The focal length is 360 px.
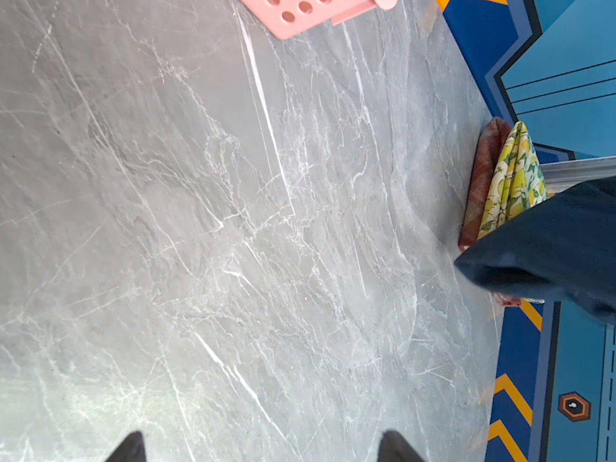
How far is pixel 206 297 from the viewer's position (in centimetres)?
21.8

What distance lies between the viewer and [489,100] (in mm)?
672

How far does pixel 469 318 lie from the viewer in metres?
0.582

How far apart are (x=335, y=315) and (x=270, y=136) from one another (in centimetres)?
15.6

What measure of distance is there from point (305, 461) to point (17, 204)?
0.273m

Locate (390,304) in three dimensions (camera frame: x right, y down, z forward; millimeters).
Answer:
(86, 75, 397)

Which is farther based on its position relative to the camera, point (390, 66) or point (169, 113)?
point (390, 66)

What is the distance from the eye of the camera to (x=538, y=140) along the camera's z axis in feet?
2.459

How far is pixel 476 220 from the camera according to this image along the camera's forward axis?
0.538 meters

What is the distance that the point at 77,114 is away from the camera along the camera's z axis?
0.163 meters

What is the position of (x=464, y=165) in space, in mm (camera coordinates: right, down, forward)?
(222, -88, 554)

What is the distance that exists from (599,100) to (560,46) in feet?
0.468

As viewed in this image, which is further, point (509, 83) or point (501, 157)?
point (509, 83)

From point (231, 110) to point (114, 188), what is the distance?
93 millimetres

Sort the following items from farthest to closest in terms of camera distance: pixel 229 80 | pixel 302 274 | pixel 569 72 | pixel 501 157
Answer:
pixel 569 72 → pixel 501 157 → pixel 302 274 → pixel 229 80

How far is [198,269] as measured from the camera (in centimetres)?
21.3

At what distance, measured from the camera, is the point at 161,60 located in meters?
0.196

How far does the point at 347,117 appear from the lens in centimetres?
33.2

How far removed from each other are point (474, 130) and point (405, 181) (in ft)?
0.782

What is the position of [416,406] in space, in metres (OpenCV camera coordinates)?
(0.130, 0.203, 0.449)

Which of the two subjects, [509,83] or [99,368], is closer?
[99,368]

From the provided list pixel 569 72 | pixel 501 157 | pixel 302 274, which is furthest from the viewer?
pixel 569 72

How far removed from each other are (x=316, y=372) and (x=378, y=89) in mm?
262
